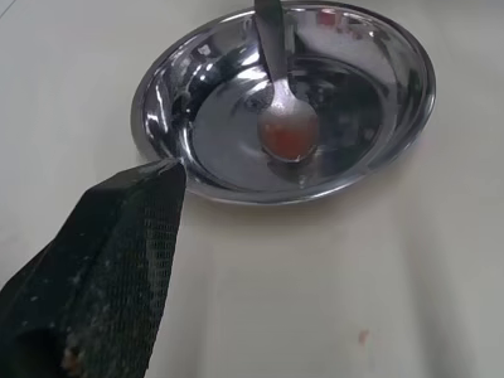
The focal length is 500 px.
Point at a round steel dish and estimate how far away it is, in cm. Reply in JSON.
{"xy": [360, 68], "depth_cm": 25.4}
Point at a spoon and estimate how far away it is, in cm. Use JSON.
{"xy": [287, 121], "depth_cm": 22.6}
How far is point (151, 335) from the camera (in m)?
0.08
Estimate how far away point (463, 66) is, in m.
0.27
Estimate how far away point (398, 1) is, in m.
0.32
